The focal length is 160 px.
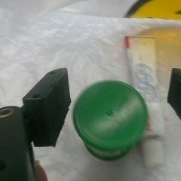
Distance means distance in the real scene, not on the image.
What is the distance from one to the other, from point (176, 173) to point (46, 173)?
0.095 m

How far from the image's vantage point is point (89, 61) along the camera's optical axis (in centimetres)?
16.7

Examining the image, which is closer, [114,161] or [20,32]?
[114,161]

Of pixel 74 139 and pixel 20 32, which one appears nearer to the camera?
pixel 74 139

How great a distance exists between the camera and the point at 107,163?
12.0 cm

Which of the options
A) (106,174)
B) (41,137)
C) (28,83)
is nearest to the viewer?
(41,137)

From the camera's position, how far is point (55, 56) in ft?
0.565

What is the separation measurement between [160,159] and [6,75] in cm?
15.4

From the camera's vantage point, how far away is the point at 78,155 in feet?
0.408

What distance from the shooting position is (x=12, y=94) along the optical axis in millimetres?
154

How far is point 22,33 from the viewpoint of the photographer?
7.32 inches

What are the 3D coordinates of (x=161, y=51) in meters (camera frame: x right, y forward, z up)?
(0.077, 0.168, 0.042)

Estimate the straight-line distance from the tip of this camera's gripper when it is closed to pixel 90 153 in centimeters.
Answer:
5.5

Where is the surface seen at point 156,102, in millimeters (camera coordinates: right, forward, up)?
(54, 127, -10)

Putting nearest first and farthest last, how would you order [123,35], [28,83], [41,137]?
[41,137] < [28,83] < [123,35]

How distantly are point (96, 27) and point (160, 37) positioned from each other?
2.93 inches

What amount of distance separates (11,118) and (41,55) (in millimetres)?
111

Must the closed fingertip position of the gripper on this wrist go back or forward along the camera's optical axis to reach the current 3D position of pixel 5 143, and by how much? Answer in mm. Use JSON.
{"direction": "back", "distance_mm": 46}

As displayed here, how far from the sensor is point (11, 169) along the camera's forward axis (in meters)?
0.051

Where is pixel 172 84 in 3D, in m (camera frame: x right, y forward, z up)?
(0.053, 0.101, 0.004)

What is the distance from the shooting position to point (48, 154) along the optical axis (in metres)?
0.126

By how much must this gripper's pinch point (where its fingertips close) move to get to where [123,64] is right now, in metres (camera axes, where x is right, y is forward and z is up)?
(0.015, 0.057, 0.022)

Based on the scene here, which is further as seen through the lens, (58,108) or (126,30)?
(126,30)

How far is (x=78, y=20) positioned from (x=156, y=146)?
0.524 feet

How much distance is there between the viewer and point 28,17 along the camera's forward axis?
19.4cm

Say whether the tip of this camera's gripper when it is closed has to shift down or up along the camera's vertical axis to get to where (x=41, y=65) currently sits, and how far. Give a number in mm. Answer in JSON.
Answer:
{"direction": "up", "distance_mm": 19}

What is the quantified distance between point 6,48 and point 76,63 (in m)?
0.075
